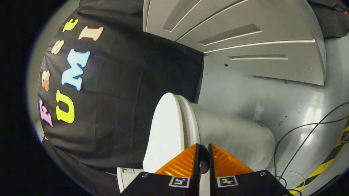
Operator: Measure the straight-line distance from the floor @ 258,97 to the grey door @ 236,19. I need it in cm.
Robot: About 50.1 centimeters.
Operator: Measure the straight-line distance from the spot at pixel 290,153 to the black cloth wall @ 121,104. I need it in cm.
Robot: About 114.7 centimeters.
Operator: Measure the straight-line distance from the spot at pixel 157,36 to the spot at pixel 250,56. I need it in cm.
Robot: About 96.4 centimeters.
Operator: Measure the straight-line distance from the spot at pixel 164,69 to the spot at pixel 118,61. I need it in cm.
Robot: About 41.7 centimeters.
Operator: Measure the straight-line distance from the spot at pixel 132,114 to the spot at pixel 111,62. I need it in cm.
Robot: About 52.5 centimeters.
